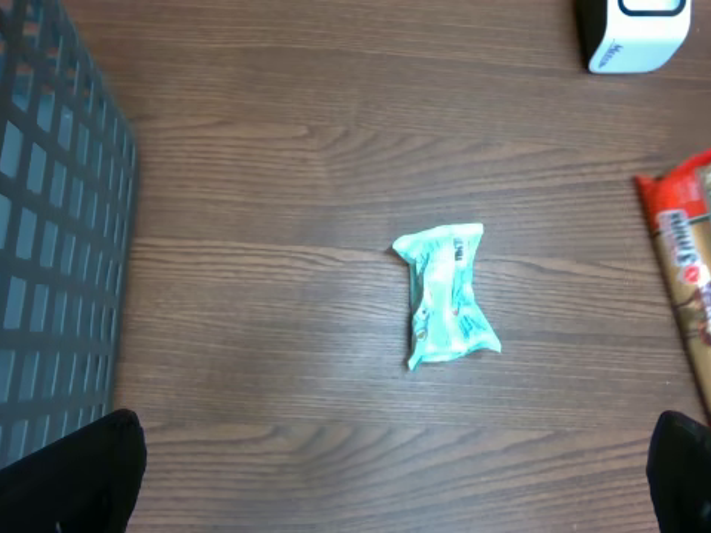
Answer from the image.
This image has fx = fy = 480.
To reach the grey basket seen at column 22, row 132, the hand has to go left.
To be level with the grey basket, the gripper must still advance 186 millimetres.
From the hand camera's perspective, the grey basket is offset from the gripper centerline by 26 millimetres up.
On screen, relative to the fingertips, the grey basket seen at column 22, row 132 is higher.
